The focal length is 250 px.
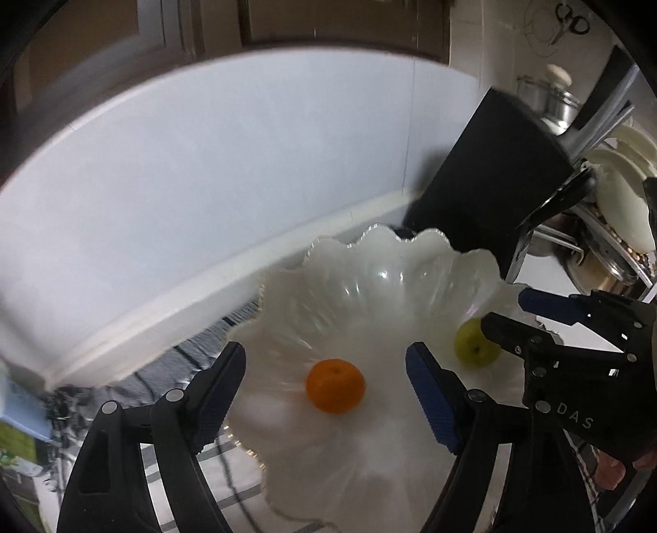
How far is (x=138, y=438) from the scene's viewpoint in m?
0.055

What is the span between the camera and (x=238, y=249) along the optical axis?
0.825 ft

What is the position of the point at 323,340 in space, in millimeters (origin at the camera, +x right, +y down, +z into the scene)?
(-2, 58, 237)

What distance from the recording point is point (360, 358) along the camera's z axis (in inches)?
8.94

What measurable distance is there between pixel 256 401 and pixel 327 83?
273mm

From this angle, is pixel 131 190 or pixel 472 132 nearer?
pixel 131 190

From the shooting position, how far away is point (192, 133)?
0.493ft

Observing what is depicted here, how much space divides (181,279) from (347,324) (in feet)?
0.576

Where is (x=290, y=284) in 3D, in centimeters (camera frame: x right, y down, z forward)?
(-3.1, 0.5, 22.3)

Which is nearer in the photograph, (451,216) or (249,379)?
(249,379)

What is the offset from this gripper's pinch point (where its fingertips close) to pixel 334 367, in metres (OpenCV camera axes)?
(0.007, 0.034, 0.057)

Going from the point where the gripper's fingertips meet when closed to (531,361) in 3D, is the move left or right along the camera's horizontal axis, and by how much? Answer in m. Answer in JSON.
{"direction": "right", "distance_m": 0.101}

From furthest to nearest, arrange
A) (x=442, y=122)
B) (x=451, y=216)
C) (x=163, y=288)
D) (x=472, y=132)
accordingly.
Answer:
1. (x=442, y=122)
2. (x=451, y=216)
3. (x=163, y=288)
4. (x=472, y=132)

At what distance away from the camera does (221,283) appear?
9.69 inches

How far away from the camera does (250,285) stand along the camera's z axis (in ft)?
0.866

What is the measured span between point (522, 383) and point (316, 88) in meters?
0.330

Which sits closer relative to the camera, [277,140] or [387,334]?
[277,140]

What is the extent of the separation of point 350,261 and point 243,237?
0.364ft

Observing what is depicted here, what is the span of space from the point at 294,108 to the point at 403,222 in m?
0.224

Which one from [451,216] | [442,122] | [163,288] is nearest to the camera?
[163,288]

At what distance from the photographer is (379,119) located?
9.34 inches

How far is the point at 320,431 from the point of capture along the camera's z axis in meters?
0.178

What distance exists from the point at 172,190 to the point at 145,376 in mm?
197

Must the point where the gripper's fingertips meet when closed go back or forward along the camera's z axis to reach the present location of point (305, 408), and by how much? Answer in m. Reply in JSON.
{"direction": "forward", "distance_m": 0.057}

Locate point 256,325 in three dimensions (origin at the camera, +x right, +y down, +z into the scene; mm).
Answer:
(-55, 37, 195)

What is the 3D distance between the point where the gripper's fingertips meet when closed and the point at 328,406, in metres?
0.077

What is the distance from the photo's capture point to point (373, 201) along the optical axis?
320 millimetres
